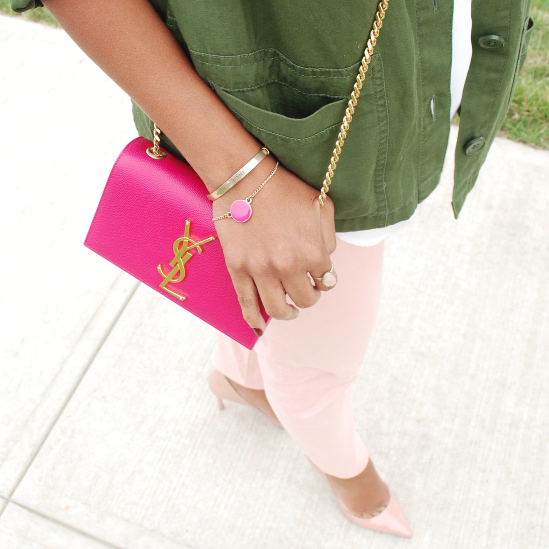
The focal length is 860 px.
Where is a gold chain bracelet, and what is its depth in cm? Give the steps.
Position in the image: (244, 204)
Opposite edges: (218, 221), (278, 162)
Span in the image = sqrt((278 - 218)^2 + (221 - 162)^2) = 84 px
Physical span: about 7.2 cm
Depth = focal length * physical span / span in the image = 860 * 7.2 / 84 = 73.7 cm
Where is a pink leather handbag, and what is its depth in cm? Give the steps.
Position in the image: (168, 235)
Opposite edges: (117, 159), (248, 347)
Span in the image = sqrt((248 - 117)^2 + (347 - 159)^2) = 229 px
Physical span: about 22.7 cm
Depth = focal length * physical span / span in the image = 860 * 22.7 / 229 = 85.2 cm
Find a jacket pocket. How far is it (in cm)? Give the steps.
Position in the image: (317, 133)
Opposite edges: (208, 78), (383, 174)
Span in the image = sqrt((383 - 208)^2 + (174 - 78)^2) = 200 px
Physical span: about 17.2 cm
Depth = focal length * physical span / span in the image = 860 * 17.2 / 200 = 74.0 cm
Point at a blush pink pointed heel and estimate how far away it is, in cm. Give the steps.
Position in the image: (380, 520)
Opposite edges: (309, 461), (411, 533)
Span in the image = sqrt((411 - 309)^2 + (533 - 461)^2) = 125 px
Physical span: about 17.6 cm
Depth = focal length * physical span / span in the image = 860 * 17.6 / 125 = 121.1 cm
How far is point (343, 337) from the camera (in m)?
0.97
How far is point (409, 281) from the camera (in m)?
1.51
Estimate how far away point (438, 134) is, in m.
0.84
